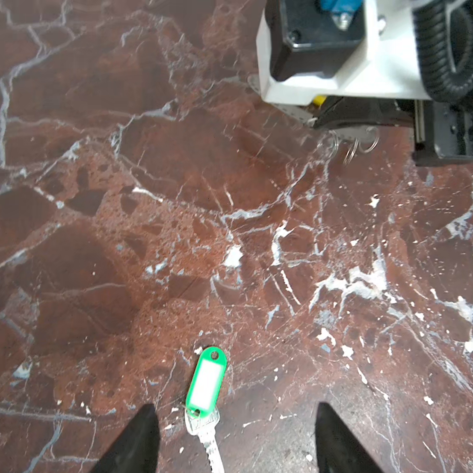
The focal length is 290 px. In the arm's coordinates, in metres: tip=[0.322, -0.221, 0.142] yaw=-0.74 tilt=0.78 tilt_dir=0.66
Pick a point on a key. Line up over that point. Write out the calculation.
Key: at (199, 426)
Spot straight below the gripper: (204, 381)
Error right in the image ≈ -0.002 m
Error up in the image ≈ -0.029 m
Image right, in the arm's axes = (cos(yaw), sin(yaw)) = (cos(-0.74), sin(-0.74)) = (0.738, -0.674)
Image up, in the arm's axes = (-sin(yaw), cos(yaw)) = (0.674, 0.738)
Move = error right × image right + error up × image up = -0.002 × (0.738, -0.674) + (-0.029) × (0.674, 0.738) = (-0.021, -0.020) m
New position = tip + move = (0.322, -0.221) + (-0.021, -0.020) = (0.301, -0.241) m
Distance to move = √((-0.021)² + (-0.020)²) = 0.029 m
Lined up already (within 0.02 m)? 0.029 ≥ 0.02, so no
